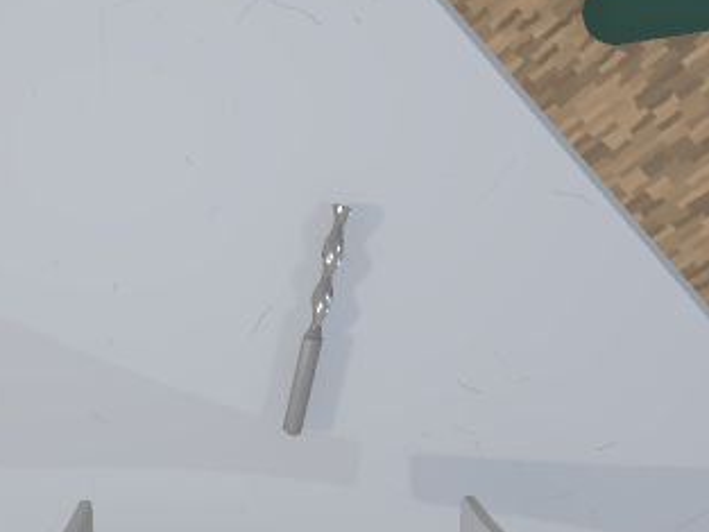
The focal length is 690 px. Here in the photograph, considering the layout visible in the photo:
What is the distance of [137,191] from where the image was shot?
0.579 ft

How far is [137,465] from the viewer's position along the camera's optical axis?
0.650 feet

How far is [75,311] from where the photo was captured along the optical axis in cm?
18.7

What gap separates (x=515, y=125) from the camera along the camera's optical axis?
0.166 m

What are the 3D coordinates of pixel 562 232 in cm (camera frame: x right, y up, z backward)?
(4.7, 0.8, -17.2)

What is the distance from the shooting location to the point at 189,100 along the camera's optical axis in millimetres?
169

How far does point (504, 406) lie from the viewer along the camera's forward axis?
0.606 feet

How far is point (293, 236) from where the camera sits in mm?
177

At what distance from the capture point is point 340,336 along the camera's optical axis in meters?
0.183

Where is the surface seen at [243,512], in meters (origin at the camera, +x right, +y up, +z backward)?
(-0.033, -0.072, -0.199)

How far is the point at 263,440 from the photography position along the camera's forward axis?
0.193m
